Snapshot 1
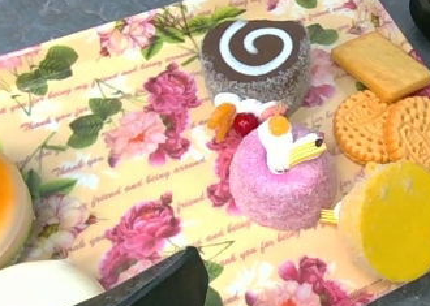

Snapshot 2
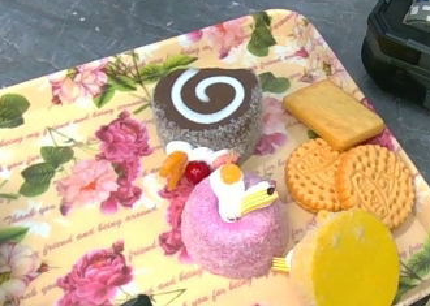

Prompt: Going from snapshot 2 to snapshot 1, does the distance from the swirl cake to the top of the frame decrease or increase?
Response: decrease

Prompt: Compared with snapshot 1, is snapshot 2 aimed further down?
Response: no

